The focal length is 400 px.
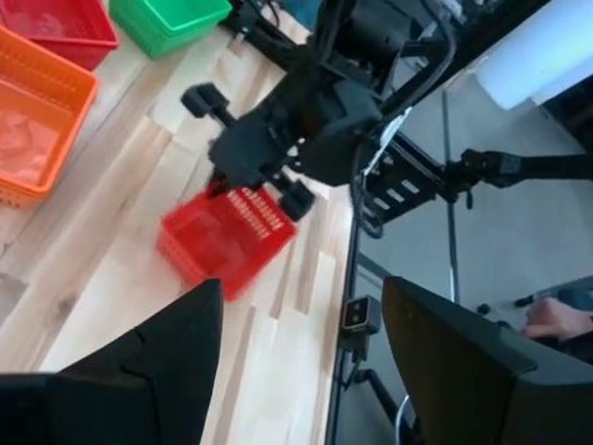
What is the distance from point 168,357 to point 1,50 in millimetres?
450

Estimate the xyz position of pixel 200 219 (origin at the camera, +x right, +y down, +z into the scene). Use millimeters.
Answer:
(-118, -4, 481)

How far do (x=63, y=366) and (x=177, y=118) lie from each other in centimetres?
34.9

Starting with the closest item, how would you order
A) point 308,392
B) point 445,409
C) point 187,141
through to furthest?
point 445,409, point 308,392, point 187,141

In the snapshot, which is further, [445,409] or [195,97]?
[195,97]

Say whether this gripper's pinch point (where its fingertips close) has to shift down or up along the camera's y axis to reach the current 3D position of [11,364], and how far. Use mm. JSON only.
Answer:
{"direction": "down", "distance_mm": 99}

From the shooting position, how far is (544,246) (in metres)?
4.146

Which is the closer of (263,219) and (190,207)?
(190,207)

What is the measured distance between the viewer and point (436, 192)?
95.4 cm

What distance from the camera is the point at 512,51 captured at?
182.84 inches

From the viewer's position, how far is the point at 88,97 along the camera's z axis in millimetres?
411

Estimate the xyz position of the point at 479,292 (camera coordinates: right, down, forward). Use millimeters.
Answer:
(1324, 509, 3003)

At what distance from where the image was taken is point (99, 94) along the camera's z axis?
1.588ft

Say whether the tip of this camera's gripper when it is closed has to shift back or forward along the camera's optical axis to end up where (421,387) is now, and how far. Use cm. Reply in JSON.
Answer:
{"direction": "back", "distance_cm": 2.3}

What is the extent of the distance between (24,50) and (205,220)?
0.256 metres

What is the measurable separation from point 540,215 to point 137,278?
491.5cm

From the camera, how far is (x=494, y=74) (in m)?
4.866

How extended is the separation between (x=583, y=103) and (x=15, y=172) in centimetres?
608.2

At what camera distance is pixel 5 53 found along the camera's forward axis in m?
0.373

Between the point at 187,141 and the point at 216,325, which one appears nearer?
the point at 216,325

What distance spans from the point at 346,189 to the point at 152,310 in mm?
431

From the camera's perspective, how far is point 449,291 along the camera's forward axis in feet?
9.021

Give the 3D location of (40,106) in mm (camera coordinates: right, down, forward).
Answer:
(-277, -125, 409)

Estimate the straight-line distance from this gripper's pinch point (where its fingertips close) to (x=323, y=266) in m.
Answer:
0.501

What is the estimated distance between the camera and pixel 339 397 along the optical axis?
0.517 metres

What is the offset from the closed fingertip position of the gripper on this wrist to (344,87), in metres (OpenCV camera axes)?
(0.037, -0.132, 0.227)

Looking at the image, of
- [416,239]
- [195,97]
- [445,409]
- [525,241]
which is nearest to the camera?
[445,409]
